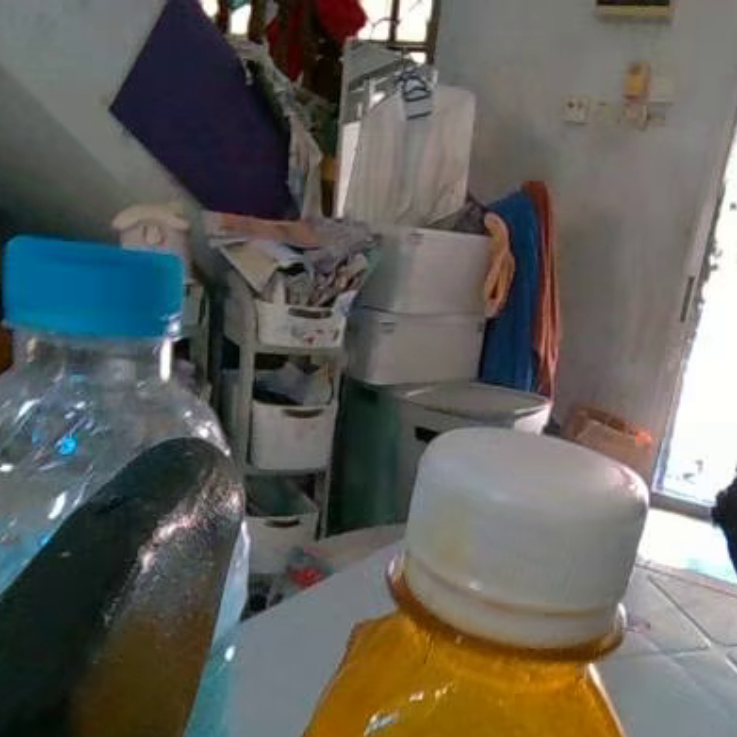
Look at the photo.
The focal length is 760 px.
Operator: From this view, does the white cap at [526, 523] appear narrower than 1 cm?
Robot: Nope
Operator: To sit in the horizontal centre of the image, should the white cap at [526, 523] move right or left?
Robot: Left
